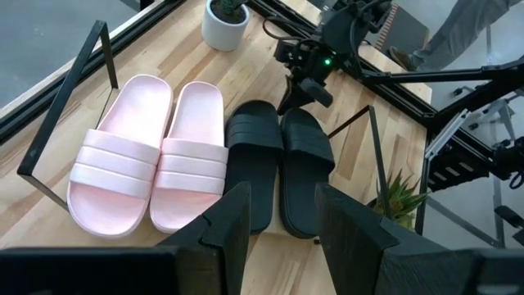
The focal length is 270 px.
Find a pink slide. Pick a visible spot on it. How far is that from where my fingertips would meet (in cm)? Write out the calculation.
Where the fingertips would meet: pixel (288, 196), depth ≈ 11.0 cm
Pink slide: pixel (111, 176), depth ≈ 33.0 cm
Forward = object depth - fingertip depth = 33.0 - 11.0 = 22.0 cm
Right of the fingertips ≈ -20.1 cm
Down from the fingertips ≈ 1.4 cm
Total distance = √(forward² + right² + down²) = √(22.0² + (-20.1)² + 1.4²) = 29.8 cm
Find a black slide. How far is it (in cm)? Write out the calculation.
Location: (308, 162)
Opposite edges: (307, 112), (307, 238)
Span in pixels = 238 - 112 = 126 px
True span ≈ 23.2 cm
Distance from the camera = focal length × true span / span in pixels = 270 × 23.2 / 126 = 49.7 cm
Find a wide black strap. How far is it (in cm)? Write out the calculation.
Location: (254, 130)
Opposite edges: (226, 130), (280, 132)
Span in pixels = √((280 - 226)² + (132 - 130)²) = 54 px
True span ≈ 9.0 cm
Distance from the camera = focal length × true span / span in pixels = 270 × 9.0 / 54 = 45.0 cm
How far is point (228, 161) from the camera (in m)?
0.418
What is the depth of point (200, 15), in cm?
63.8
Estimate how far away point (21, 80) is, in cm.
125.1
